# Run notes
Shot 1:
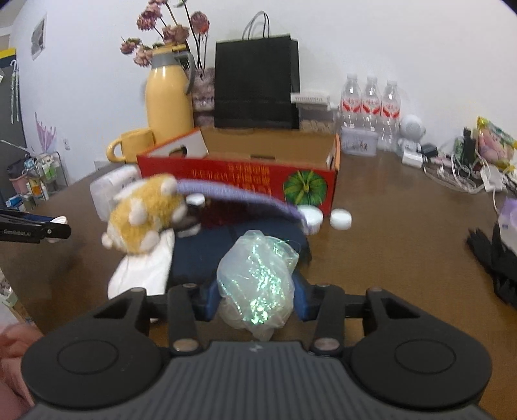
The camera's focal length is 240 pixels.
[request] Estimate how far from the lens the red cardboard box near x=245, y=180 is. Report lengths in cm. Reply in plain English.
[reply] The depth is 33.6 cm.
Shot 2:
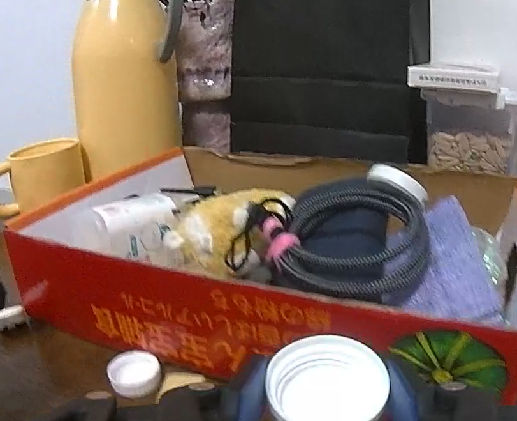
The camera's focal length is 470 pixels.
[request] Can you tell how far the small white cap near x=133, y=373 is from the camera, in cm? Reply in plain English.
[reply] Somewhere near 24.6 cm.
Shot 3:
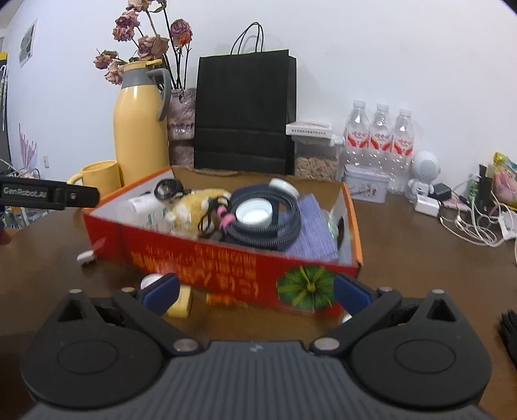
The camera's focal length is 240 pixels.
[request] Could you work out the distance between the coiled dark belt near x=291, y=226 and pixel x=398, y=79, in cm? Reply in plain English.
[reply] It comes to 53.7 cm.
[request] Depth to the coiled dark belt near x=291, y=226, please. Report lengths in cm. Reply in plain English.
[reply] It's about 26.3 cm away.
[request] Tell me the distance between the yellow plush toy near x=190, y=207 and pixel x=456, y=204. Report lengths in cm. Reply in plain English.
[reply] ~65.2 cm
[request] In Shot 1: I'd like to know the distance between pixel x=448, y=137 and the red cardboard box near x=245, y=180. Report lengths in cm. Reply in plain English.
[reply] approx 70.7 cm
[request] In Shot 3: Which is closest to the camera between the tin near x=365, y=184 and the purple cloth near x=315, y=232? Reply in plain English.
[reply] It's the purple cloth.
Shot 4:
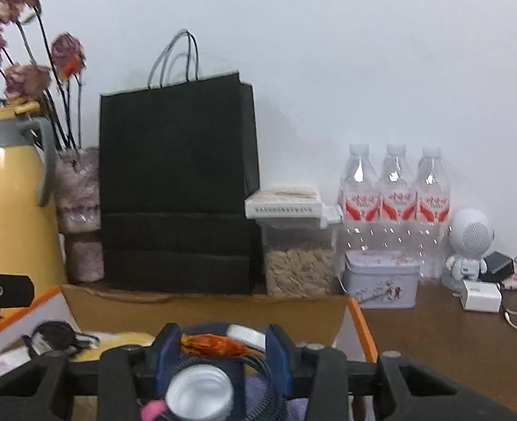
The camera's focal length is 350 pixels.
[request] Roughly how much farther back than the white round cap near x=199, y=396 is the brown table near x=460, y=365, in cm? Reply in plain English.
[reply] Depth difference is 11.5 cm.
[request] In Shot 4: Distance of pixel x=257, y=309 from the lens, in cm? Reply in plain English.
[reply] The depth is 32.9 cm.
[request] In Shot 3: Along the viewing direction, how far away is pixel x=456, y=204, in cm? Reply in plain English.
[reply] Estimated at 49.0 cm.
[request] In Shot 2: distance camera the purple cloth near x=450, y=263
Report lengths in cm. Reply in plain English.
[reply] Somewhere near 24.4 cm.
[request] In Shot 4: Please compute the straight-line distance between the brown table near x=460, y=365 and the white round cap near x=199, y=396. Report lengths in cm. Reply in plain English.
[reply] Estimated: 28.2 cm.
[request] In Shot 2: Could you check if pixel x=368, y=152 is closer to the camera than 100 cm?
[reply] Yep
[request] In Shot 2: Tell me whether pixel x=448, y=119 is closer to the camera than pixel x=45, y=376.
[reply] Nope
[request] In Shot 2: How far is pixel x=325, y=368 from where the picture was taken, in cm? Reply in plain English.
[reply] 13.1 cm from the camera.
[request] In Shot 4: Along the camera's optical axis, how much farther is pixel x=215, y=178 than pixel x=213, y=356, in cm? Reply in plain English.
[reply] I'd say 27.9 cm.
